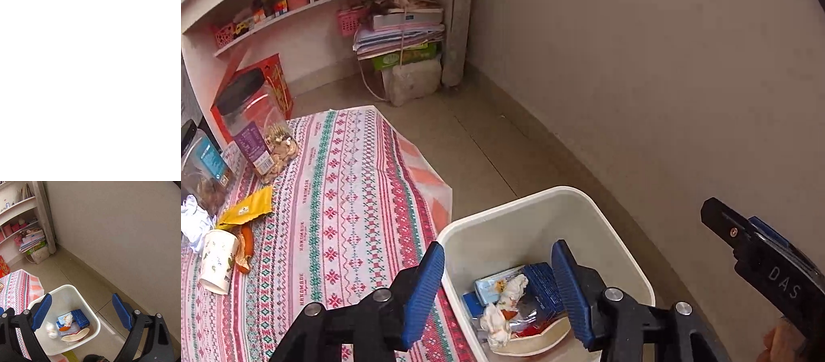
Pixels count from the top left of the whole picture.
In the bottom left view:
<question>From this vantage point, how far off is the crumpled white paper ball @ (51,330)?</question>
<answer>Roughly 32.8 cm</answer>
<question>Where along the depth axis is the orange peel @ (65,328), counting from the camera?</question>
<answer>Roughly 36.4 cm</answer>
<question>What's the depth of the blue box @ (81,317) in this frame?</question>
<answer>Roughly 38.5 cm</answer>
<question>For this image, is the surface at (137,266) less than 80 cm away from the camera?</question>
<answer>Yes</answer>
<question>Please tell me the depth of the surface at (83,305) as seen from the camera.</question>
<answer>Roughly 27.4 cm</answer>
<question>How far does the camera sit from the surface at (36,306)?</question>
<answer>Roughly 7.2 cm</answer>
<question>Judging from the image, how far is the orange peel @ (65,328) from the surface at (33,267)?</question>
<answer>Roughly 79.3 cm</answer>
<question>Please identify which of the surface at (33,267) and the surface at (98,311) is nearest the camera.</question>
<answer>The surface at (98,311)</answer>
